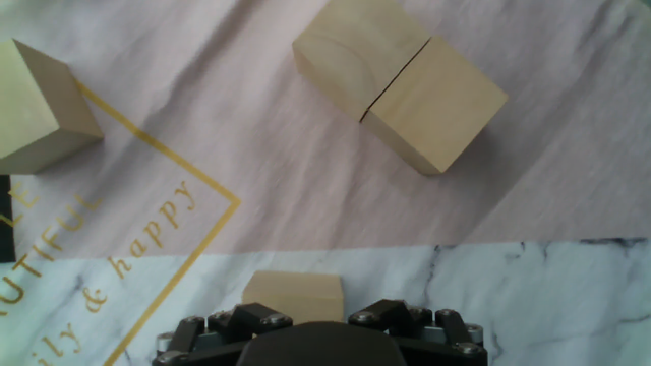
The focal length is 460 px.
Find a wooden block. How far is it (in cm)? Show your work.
Location: (441, 101)
Edges: (398, 77), (471, 140)
Size in the image = sqrt((471 - 398)^2 + (140 - 77)^2) = 96 px
Real size ≈ 5.8 cm
Depth = focal length * real size / size in the image = 460 * 5.8 / 96 = 27.8 cm
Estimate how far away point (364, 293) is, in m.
0.33
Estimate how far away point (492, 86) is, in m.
0.27
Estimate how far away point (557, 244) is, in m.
0.34
